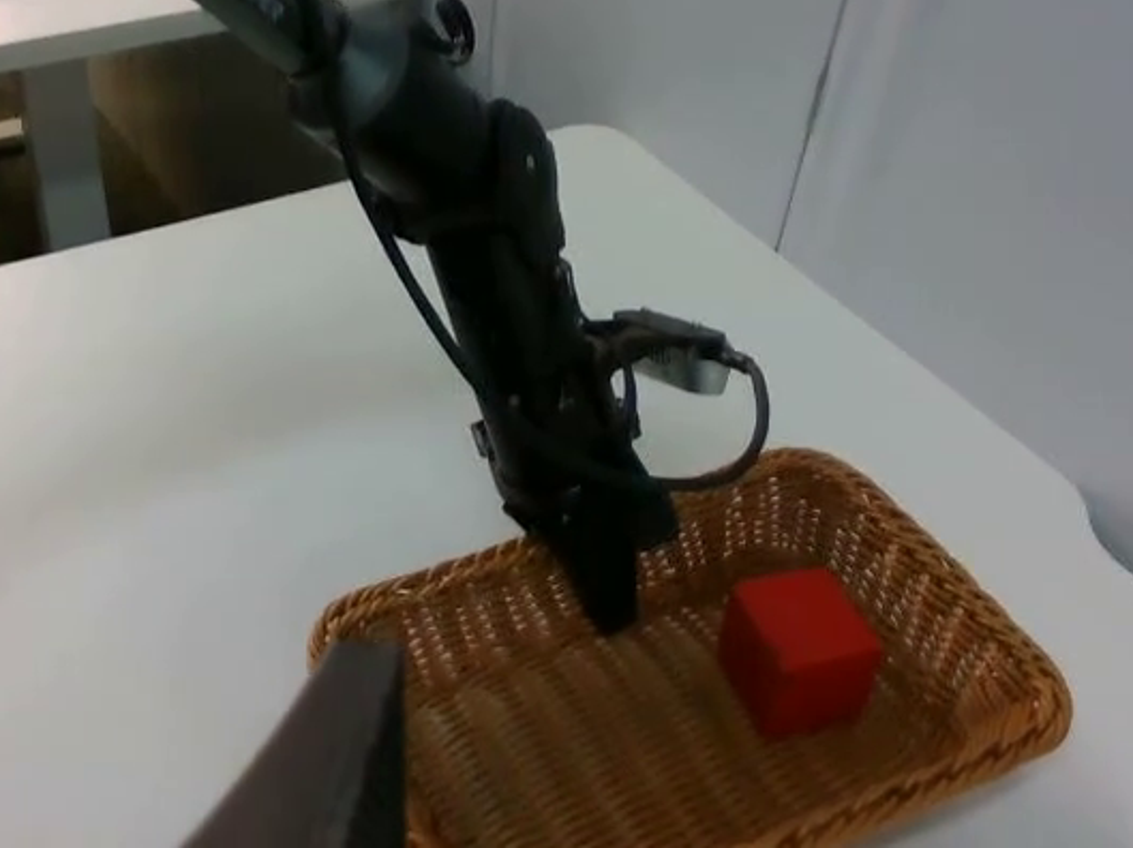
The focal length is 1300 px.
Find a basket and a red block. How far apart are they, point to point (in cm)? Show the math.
Basket: pixel (562, 735), depth: about 60.9 cm
Red block: pixel (799, 656), depth: about 58.7 cm
Difference in the image plane: about 11.3 cm
Depth difference = 60.9 - 58.7 = 2.2 cm
Distance = sqrt(difference in the image plane^2 + depth difference^2) = sqrt(11.3^2 + 2.2^2) = 11.5 cm
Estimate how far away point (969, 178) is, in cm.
80.3
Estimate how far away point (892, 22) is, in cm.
81.8
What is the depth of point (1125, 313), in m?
0.737
